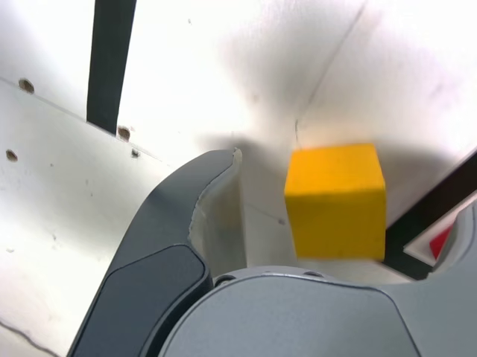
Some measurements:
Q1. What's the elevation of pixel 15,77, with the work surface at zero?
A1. roughly 0 mm

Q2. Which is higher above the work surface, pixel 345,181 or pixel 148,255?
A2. pixel 148,255

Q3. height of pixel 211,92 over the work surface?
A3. roughly 0 mm

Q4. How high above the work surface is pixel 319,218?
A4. roughly 42 mm

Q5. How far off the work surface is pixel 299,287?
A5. roughly 103 mm

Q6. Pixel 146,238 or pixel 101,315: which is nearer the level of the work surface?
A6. pixel 146,238

